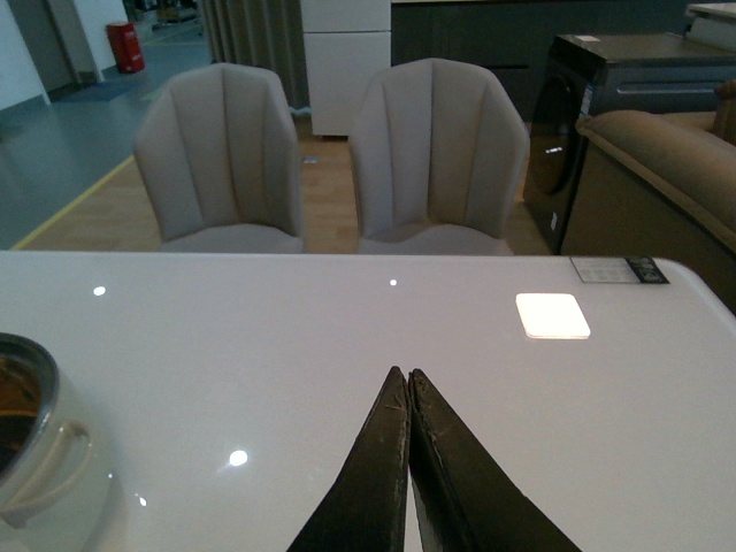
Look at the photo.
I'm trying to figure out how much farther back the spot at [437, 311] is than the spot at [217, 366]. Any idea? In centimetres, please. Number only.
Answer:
9.3
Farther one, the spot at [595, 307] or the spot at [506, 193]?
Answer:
spot at [506, 193]
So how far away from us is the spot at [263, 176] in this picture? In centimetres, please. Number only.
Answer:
130.7
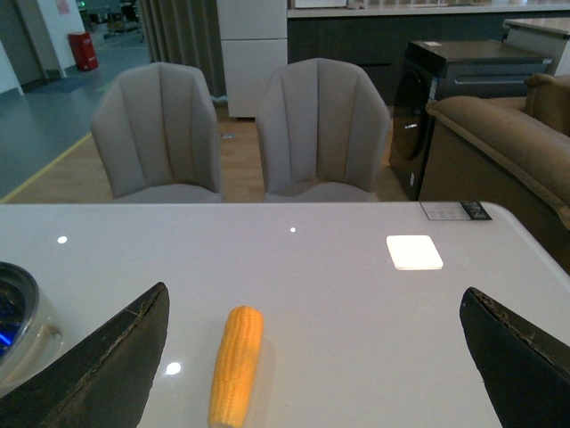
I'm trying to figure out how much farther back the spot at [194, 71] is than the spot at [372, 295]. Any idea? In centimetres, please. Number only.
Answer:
61.3
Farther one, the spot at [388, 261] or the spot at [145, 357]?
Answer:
spot at [388, 261]
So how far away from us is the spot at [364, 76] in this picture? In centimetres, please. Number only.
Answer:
114.9
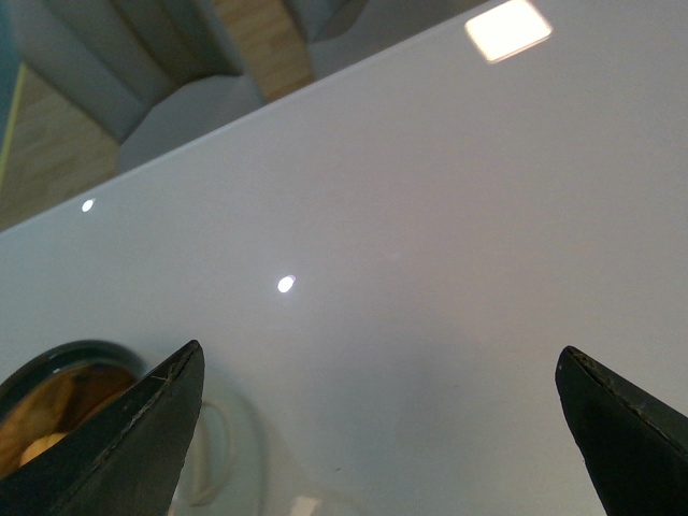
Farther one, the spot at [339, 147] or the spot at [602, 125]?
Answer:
spot at [339, 147]
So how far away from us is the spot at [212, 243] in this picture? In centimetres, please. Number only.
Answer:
57.5
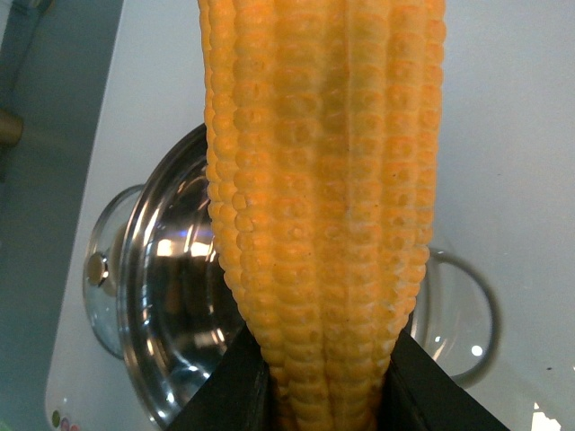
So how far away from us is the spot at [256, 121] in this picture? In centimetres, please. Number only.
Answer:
6.5
